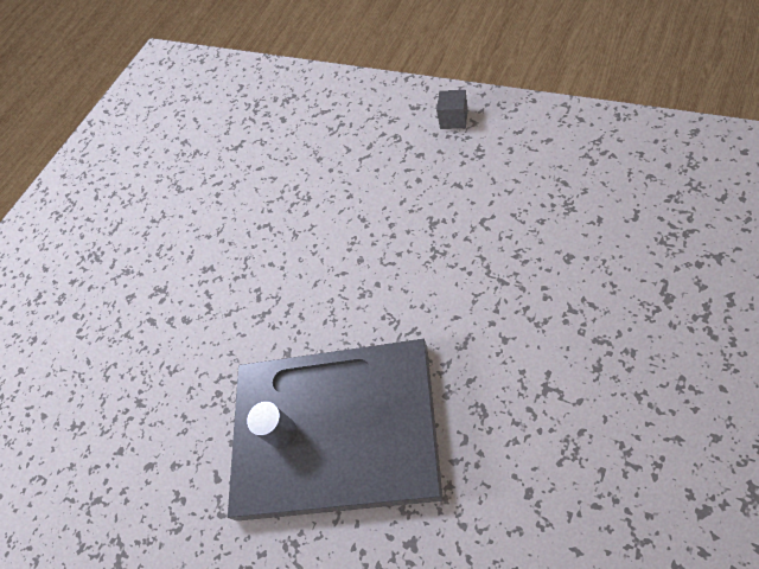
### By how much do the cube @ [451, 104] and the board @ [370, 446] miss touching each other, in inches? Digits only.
7.7

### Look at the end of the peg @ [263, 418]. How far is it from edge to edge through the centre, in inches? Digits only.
0.8

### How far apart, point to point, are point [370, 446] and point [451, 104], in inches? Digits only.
10.8

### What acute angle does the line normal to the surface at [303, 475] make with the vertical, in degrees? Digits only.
0

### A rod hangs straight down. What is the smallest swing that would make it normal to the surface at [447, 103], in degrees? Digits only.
2

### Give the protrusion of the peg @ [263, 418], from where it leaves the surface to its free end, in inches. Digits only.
1.2

